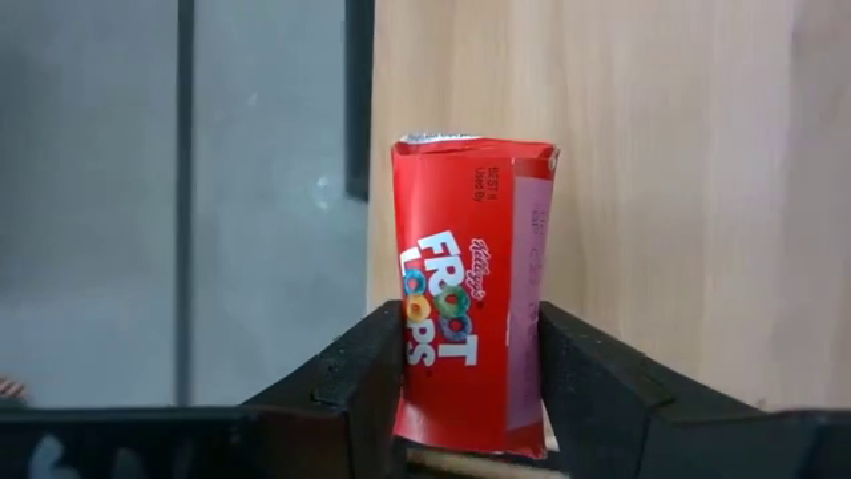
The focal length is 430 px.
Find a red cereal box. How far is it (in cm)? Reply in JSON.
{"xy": [471, 180], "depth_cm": 9.5}
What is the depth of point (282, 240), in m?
1.41
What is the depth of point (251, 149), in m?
1.42
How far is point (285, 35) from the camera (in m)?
1.37
